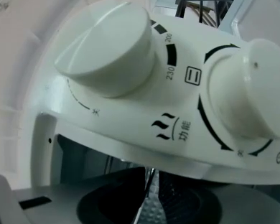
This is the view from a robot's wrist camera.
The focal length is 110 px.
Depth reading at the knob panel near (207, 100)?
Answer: about 4.4 cm
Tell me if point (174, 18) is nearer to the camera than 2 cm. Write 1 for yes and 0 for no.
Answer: 0
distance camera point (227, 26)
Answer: about 31.7 cm
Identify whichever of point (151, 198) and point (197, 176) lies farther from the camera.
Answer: point (151, 198)
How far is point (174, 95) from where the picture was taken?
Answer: about 3.9 cm
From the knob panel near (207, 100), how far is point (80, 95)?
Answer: about 5.7 cm
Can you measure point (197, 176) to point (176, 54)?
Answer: about 7.6 cm
